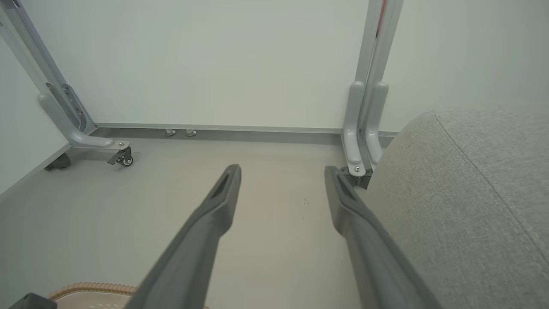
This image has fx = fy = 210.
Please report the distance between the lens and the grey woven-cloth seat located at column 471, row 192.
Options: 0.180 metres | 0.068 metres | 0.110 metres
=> 0.180 metres
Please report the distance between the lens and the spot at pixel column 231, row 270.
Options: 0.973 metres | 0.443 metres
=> 0.443 metres
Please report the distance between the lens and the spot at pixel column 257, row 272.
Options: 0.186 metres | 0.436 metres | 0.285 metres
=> 0.436 metres
